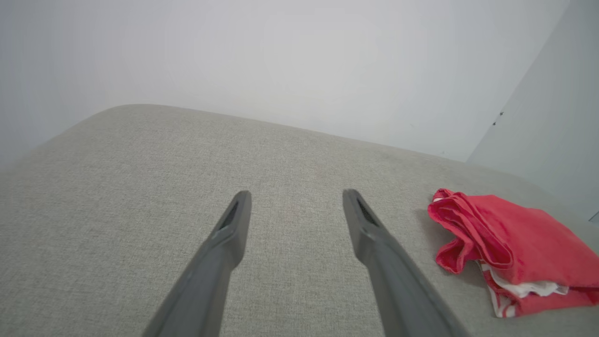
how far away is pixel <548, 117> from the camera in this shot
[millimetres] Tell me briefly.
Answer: Depth: 720 millimetres.
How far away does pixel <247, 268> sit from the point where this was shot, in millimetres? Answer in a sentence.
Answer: The depth is 211 millimetres.
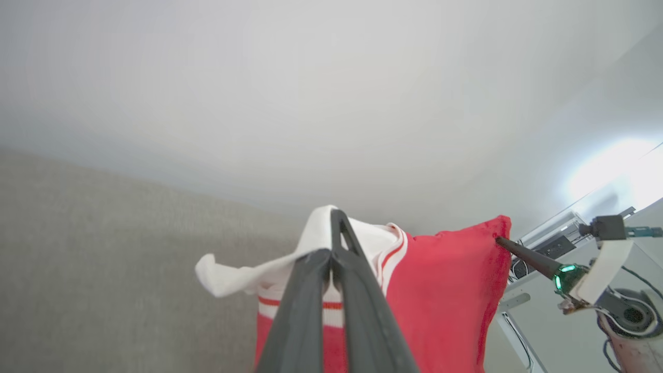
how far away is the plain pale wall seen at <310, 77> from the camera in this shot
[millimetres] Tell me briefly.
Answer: Depth: 387 millimetres.
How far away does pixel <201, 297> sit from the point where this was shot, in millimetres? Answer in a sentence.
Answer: The depth is 227 millimetres.
